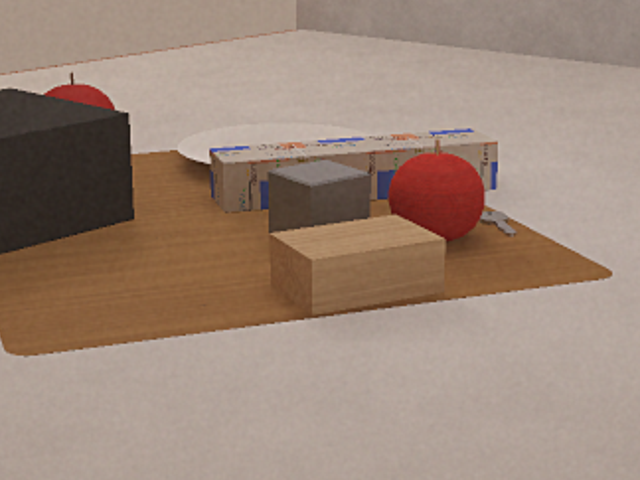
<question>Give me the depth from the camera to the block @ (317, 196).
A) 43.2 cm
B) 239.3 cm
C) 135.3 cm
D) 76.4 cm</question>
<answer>D) 76.4 cm</answer>
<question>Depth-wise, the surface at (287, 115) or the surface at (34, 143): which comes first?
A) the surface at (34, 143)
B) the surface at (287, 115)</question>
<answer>A) the surface at (34, 143)</answer>
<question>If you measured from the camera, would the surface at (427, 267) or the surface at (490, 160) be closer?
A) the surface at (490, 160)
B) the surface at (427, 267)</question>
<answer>B) the surface at (427, 267)</answer>
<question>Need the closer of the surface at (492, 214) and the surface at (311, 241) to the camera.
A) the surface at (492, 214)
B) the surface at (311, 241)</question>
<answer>B) the surface at (311, 241)</answer>
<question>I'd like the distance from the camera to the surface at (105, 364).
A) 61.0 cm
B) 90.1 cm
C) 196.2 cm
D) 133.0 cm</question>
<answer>A) 61.0 cm</answer>
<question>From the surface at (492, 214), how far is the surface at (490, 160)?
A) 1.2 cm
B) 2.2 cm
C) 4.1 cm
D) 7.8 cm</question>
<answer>D) 7.8 cm</answer>
